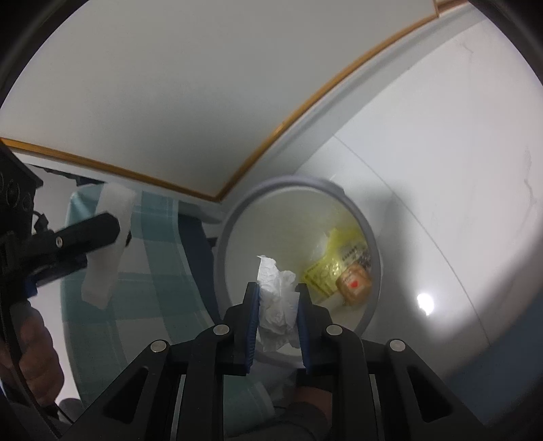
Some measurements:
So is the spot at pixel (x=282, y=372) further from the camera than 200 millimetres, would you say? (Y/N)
Y
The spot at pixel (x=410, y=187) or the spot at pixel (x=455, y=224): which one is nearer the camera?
The spot at pixel (x=455, y=224)
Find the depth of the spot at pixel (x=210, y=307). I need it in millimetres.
339 millimetres
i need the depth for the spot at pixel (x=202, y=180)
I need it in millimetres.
376 millimetres
